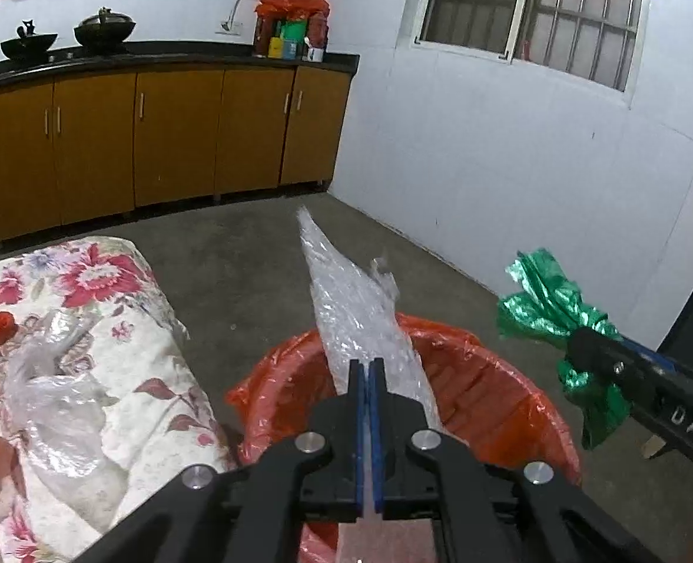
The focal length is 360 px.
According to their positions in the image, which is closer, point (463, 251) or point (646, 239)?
point (646, 239)

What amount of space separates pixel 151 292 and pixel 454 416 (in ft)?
1.256

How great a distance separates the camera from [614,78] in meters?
1.007

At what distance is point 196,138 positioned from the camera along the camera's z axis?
4.916 ft

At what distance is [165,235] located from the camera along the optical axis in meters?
1.453

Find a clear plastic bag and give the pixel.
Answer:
[52,387]

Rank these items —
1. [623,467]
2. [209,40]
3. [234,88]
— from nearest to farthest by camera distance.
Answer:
1. [623,467]
2. [234,88]
3. [209,40]

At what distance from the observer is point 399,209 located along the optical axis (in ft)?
6.017

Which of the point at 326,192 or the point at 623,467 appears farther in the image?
the point at 326,192

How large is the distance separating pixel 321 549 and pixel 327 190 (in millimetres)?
2188

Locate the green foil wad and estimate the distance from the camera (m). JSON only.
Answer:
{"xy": [555, 307], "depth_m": 0.170}

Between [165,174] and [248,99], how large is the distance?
0.533 meters

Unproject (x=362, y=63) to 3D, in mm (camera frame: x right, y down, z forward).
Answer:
(79, -1216, 1762)

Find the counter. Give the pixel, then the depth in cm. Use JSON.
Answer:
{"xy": [131, 345], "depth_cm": 27.7}

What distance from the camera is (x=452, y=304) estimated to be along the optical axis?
138.6 cm

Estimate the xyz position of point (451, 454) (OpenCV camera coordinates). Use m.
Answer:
(0.023, 0.038, 0.071)

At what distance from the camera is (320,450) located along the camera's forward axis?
0.075 m

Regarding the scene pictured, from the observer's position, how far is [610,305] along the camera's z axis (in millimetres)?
1101

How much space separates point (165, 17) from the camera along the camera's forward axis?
4.701 feet

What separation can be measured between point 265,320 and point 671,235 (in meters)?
1.425
